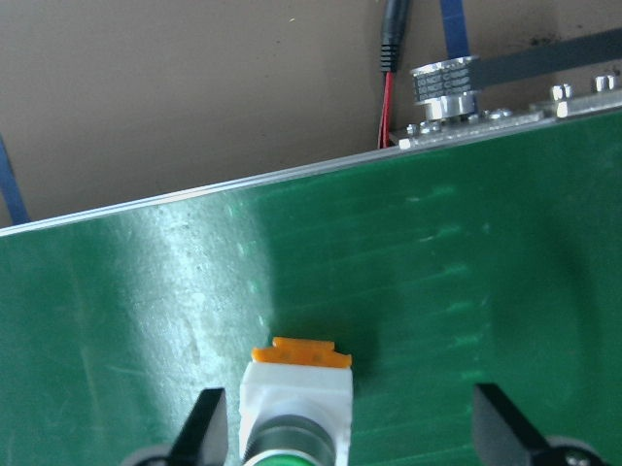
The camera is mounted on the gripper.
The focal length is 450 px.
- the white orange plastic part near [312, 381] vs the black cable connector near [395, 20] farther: The black cable connector.
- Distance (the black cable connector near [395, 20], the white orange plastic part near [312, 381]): 16 cm.
